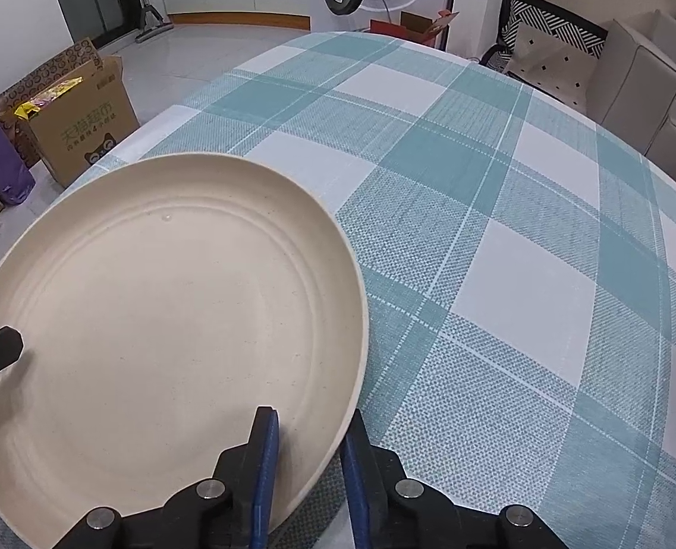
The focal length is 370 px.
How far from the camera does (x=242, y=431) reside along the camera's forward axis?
0.404 feet

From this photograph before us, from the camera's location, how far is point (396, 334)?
15.5 cm

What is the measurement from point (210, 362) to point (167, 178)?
0.110m

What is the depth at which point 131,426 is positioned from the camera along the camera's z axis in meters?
0.122

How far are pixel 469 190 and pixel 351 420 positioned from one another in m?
0.164

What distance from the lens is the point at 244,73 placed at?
30.1cm

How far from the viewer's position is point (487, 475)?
0.122m

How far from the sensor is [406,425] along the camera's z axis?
0.133 meters

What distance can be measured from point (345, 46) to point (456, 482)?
1.326 ft

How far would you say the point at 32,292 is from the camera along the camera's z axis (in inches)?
5.92

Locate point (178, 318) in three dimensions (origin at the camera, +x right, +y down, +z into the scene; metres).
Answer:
(-0.071, 0.018, 0.150)

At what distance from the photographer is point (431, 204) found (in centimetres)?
20.3

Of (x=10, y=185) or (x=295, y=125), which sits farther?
(x=10, y=185)

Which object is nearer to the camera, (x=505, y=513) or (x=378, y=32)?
(x=505, y=513)

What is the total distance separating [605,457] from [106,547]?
196 millimetres

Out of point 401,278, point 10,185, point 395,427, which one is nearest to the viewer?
point 395,427

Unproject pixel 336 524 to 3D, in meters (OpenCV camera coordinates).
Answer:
(0.001, 0.091, 0.110)

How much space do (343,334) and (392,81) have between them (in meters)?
0.261

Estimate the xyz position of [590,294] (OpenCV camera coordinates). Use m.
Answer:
(0.147, 0.005, 0.175)

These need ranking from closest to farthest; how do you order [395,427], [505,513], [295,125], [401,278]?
[505,513]
[395,427]
[401,278]
[295,125]

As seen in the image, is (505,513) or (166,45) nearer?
(505,513)

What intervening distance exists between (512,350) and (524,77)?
1850 millimetres

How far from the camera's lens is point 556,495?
0.377 feet
